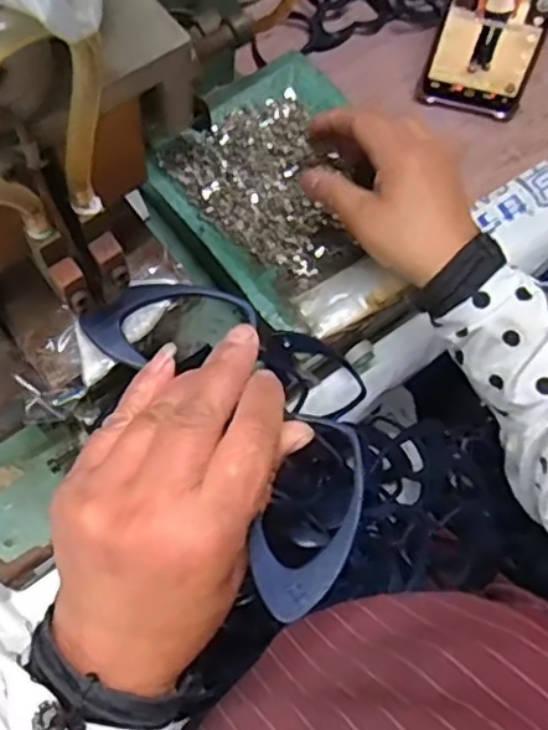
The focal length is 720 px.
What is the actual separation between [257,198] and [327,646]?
0.883 ft

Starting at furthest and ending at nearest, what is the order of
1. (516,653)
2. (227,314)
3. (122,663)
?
1. (227,314)
2. (516,653)
3. (122,663)

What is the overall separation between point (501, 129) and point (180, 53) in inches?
16.49

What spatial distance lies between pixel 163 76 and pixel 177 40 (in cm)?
1.3

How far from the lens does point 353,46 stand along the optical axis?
631mm

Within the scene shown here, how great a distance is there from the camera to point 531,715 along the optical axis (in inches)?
10.65

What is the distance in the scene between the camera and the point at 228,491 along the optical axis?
24.6 cm

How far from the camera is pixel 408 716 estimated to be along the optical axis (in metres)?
0.279

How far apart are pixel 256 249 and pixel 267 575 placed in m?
0.252

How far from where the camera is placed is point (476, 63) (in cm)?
56.3

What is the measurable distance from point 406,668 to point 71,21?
26.9 cm

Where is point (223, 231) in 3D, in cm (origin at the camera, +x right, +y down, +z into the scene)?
(-3.3, -8.7, 45.8)

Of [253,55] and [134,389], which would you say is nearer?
[134,389]

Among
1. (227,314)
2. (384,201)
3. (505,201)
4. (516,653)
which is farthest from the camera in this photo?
(505,201)

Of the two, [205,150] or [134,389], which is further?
[205,150]

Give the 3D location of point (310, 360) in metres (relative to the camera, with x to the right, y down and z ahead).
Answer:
(0.020, -0.004, 0.437)

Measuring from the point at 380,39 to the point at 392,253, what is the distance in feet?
1.021

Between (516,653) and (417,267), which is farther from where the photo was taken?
(417,267)

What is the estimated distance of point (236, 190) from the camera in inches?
18.44

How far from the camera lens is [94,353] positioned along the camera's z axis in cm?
30.2

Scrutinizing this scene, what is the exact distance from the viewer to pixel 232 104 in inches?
19.59

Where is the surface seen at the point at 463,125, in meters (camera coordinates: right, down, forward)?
(0.148, -0.192, 0.578)

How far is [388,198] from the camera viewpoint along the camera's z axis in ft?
1.327
